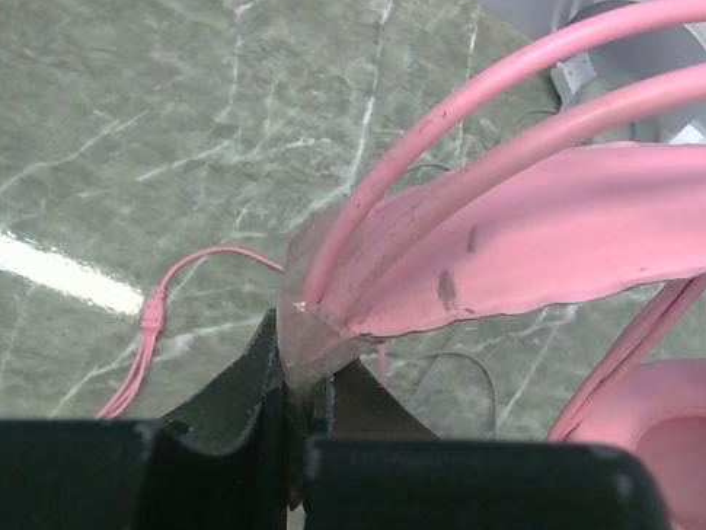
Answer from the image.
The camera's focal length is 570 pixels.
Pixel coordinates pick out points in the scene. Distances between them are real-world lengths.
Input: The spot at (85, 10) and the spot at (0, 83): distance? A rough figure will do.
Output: 0.09 m
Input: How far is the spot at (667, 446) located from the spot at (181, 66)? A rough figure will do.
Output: 0.43 m
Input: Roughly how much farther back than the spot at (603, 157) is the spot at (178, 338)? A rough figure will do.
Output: 0.32 m
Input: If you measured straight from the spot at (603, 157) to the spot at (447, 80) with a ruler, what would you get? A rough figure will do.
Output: 0.49 m
